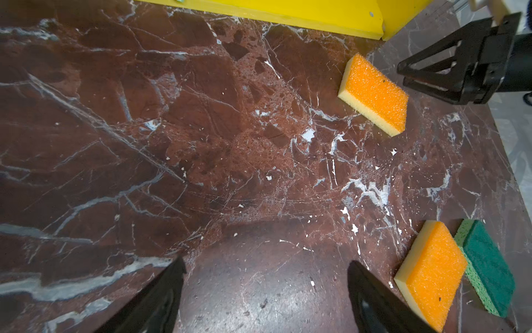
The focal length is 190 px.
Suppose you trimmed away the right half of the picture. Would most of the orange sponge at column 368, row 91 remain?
no
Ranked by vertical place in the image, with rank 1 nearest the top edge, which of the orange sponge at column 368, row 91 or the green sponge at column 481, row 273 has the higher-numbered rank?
the green sponge
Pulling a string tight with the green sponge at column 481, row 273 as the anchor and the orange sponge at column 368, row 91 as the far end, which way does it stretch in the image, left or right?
left
